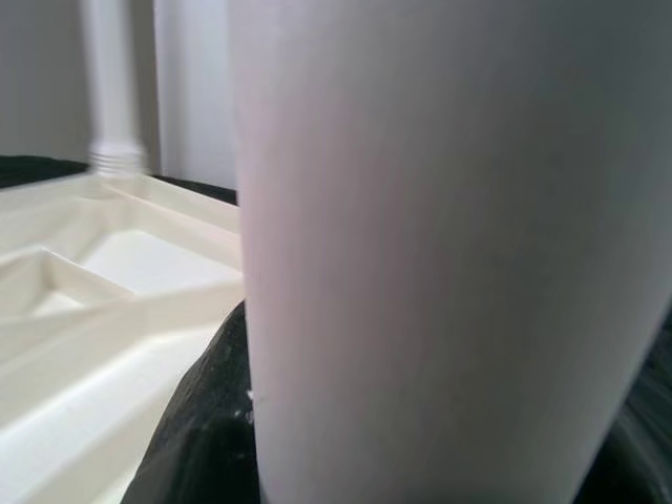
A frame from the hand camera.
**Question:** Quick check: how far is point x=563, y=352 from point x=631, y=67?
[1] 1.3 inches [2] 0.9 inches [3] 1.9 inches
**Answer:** 1

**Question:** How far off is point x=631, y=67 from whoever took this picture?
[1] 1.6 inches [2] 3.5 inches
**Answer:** 1

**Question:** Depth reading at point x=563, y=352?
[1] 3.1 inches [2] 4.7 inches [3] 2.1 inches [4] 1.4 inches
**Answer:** 3

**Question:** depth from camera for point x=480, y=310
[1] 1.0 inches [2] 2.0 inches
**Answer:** 2

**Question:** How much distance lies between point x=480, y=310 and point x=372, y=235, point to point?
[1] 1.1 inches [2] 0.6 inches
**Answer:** 2

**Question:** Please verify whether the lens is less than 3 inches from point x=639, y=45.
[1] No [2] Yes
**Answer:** 2

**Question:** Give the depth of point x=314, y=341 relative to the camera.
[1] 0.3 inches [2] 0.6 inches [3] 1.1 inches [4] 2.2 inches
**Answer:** 4

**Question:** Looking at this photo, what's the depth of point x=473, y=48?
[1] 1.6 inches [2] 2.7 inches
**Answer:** 1

